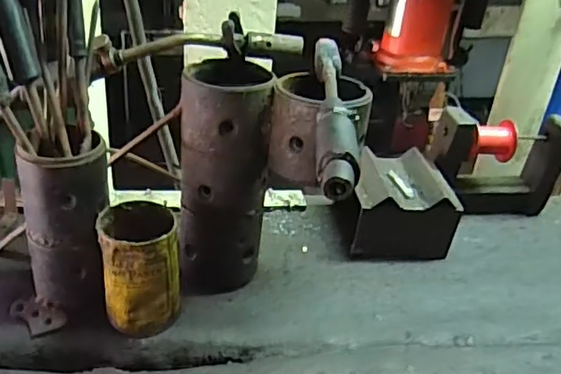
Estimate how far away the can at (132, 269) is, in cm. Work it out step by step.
Edges: (133, 201), (151, 336)
True span across the view ≈ 13.7 cm
Span in pixels = √((151 − 133)² + (336 − 201)²) = 136 px
Focal length ≈ 570 px
Depth = focal length × true span ÷ span in pixels = 570 × 13.7 ÷ 136 = 57.4 cm
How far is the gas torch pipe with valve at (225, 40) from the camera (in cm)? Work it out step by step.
Edges: (92, 60), (303, 37)
True span across the view ≈ 21.5 cm
Span in pixels = √((303 − 92)² + (60 − 37)²) = 212 px
Depth = focal length × true span ÷ span in pixels = 570 × 21.5 ÷ 212 = 57.8 cm
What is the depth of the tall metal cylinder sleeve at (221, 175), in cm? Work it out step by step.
Edges: (227, 57), (214, 292)
True span across the view ≈ 25.2 cm
Span in pixels = √((227 − 214)² + (292 − 57)²) = 235 px
Depth = focal length × true span ÷ span in pixels = 570 × 25.2 ÷ 235 = 61.1 cm
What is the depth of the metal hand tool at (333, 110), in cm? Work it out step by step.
Edges: (332, 39), (335, 201)
True span across the view ≈ 13.6 cm
Span in pixels = √((335 − 332)² + (201 − 39)²) = 162 px
Depth = focal length × true span ÷ span in pixels = 570 × 13.6 ÷ 162 = 47.9 cm
